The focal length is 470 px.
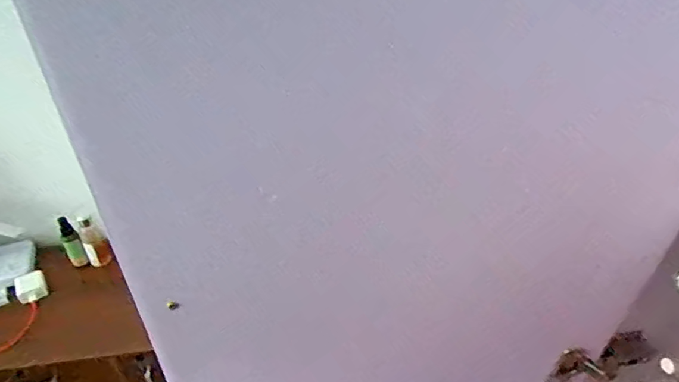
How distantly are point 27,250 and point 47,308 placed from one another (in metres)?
0.135

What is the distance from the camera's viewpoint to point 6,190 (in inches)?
33.50

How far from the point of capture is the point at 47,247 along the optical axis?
0.990m

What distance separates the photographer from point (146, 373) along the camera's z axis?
96.3cm

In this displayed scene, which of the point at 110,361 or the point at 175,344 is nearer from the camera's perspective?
the point at 175,344

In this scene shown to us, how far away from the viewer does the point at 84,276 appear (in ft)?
3.290

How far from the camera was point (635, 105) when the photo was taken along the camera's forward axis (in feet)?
0.935

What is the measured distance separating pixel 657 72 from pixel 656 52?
1.3 cm

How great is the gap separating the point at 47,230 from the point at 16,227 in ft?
0.174

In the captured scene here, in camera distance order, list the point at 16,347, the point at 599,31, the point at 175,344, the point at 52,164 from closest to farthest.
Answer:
the point at 599,31 < the point at 175,344 < the point at 52,164 < the point at 16,347

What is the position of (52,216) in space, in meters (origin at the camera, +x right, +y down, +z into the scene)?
(-0.561, 0.051, 0.927)

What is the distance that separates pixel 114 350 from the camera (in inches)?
35.77

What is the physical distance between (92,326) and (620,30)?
1.006 m

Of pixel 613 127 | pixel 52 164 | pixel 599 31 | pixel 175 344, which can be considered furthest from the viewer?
pixel 52 164

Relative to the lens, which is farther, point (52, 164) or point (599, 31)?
point (52, 164)

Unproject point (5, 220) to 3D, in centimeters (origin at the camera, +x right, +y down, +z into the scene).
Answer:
(-65.0, 5.7, 92.3)

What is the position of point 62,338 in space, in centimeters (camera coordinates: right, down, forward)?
(-54.1, 28.8, 92.6)

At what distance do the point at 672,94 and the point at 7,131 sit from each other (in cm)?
80.0

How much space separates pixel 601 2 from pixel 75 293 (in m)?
1.055

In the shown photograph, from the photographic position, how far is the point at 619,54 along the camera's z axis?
10.62 inches

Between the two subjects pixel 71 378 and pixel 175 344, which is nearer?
pixel 175 344

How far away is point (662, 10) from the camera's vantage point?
0.252m

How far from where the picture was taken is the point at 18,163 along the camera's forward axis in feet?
2.560
